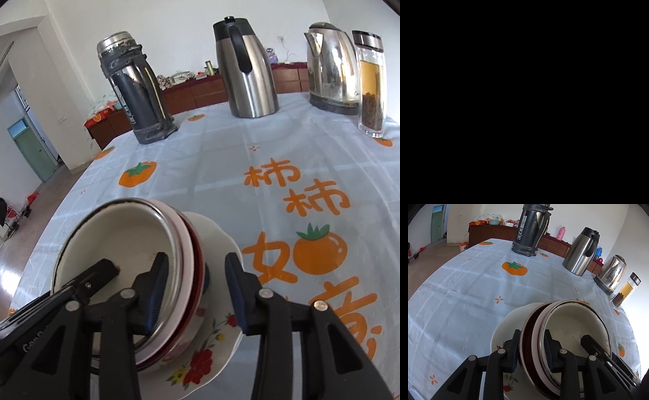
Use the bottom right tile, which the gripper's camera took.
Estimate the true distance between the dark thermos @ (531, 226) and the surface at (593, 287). about 416 mm
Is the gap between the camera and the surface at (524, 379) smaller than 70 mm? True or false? false
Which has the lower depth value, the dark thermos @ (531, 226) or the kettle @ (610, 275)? the dark thermos
